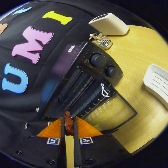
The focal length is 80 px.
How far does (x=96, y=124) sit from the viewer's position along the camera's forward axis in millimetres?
255

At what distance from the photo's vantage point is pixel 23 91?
23.36 inches

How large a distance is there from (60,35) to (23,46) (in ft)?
1.131

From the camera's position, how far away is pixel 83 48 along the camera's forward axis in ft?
0.495

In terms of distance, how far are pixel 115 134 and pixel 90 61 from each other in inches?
10.20

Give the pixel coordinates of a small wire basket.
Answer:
[101,40]

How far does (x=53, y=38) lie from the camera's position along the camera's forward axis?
1.643 ft

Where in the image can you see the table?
(138, 58)

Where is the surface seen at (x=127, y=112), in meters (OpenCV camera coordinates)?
(0.143, 0.095, 0.196)

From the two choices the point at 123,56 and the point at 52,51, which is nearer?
the point at 123,56

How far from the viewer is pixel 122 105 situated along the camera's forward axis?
0.721 feet

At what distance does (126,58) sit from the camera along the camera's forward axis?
10.83 inches

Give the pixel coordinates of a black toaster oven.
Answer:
(78, 70)

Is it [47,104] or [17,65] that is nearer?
[47,104]

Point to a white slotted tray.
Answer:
(161, 86)

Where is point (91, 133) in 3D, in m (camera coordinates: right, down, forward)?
(0.014, 0.073, 0.080)

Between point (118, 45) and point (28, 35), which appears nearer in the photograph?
point (118, 45)

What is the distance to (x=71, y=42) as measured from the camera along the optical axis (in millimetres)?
568

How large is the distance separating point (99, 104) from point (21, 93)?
2.494 ft

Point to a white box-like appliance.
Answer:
(109,23)

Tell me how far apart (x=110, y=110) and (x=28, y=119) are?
0.940 metres

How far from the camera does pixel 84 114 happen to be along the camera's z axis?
275 mm
